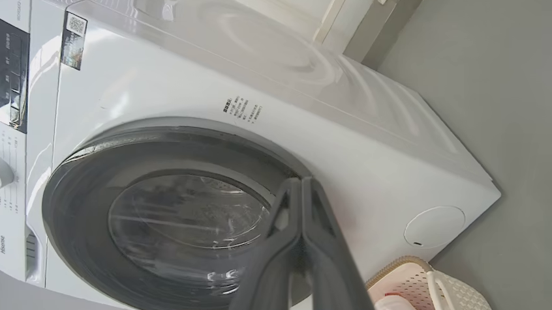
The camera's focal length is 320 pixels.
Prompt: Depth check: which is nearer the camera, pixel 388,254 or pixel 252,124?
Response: Pixel 252,124 is closest.

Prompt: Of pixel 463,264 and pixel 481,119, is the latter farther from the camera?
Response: yes

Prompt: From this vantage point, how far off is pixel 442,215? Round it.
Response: 50 centimetres, roughly.

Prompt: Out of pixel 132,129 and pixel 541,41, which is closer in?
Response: pixel 132,129

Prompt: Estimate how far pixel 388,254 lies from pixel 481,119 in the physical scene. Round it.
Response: About 40 centimetres, straight-line.

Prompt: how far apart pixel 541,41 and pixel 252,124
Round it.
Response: It comes to 62 centimetres.

